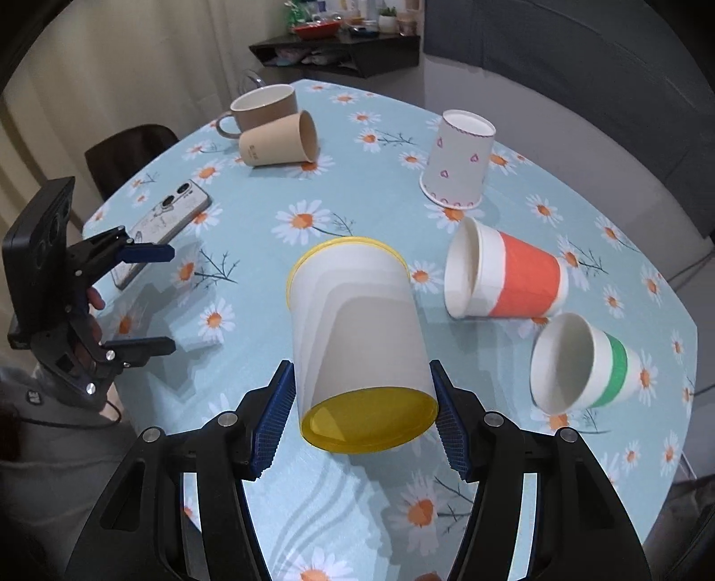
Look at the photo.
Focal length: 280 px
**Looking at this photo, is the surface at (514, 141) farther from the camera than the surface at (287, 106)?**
Yep

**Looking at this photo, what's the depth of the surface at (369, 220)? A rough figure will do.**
The surface at (369, 220) sits about 263mm away.

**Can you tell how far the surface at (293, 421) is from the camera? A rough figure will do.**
Somewhere near 181mm.

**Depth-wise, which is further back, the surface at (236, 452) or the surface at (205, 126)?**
The surface at (205, 126) is more distant.

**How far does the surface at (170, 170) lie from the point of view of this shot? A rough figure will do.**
I'd estimate 347mm.

